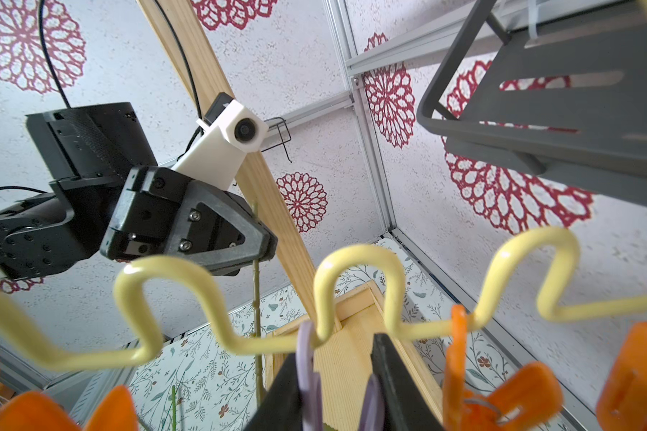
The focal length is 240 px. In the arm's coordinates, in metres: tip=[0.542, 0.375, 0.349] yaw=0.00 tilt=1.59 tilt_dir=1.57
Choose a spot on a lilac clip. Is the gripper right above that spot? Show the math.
Lilac clip: at (305, 354)
Spot straight below the gripper: below the picture
Gap right in the picture ≈ -0.006 m
Gap up in the picture ≈ -0.015 m, after correcting for the viewing angle (in raw pixels, the point is above the landing spot)
Picture right, in the arm's axes = (cos(yaw), sin(yaw)) = (cos(0.00), sin(0.00)) = (1.000, 0.000)
Picture up, in the arm's axes = (-sin(yaw), cos(yaw)) = (0.000, 1.000)
Move = gap right × picture right + gap up × picture up = -0.006 × (1.000, 0.000) + (-0.015) × (0.000, 1.000) = (-0.006, -0.015) m
Goal = tip + move = (0.542, 0.375) + (-0.006, -0.015) = (0.536, 0.360) m
Length of the move = √((-0.006)² + (-0.015)²) = 0.016 m
Lined up (within 0.02 m)? 0.016 < 0.02, so yes
